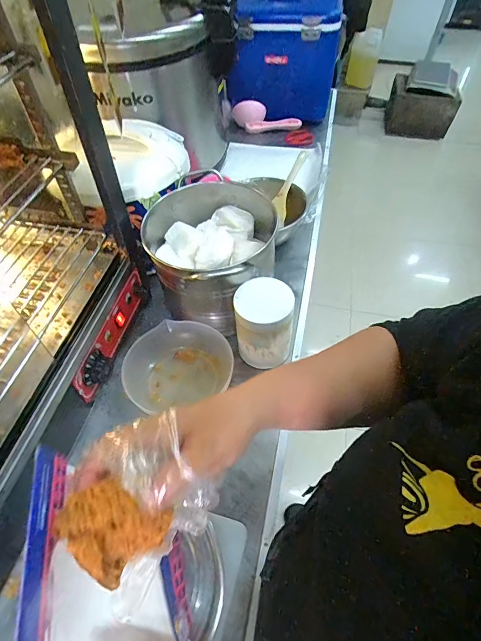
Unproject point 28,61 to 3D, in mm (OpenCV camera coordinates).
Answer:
(-234, -286, 409)

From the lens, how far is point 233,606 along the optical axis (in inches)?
17.37

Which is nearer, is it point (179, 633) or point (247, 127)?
point (179, 633)

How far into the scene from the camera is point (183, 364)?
0.63m

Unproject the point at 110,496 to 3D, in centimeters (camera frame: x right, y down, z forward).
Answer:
(-8.2, 11.2, 23.5)

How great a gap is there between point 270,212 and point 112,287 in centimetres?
29.9

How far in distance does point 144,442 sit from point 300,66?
109.7cm

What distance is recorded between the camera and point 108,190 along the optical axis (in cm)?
53.6

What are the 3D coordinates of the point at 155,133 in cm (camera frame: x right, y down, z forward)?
(-14.3, -31.3, 62.2)

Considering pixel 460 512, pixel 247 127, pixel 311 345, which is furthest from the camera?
pixel 311 345

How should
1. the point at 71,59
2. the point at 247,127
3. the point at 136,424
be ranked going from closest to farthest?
1. the point at 136,424
2. the point at 71,59
3. the point at 247,127

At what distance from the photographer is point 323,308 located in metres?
1.77

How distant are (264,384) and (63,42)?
0.42 m

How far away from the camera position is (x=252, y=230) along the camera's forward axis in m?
0.66

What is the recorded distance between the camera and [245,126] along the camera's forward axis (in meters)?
1.09

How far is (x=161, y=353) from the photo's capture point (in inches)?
24.50

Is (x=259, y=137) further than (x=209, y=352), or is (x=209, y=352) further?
(x=259, y=137)

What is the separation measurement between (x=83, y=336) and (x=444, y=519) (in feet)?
1.65

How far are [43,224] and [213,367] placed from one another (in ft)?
1.19

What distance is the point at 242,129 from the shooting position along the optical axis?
1.10 m

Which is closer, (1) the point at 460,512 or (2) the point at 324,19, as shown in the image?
(1) the point at 460,512

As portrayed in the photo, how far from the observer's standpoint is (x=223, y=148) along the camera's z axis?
3.249ft

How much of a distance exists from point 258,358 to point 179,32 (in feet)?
1.98
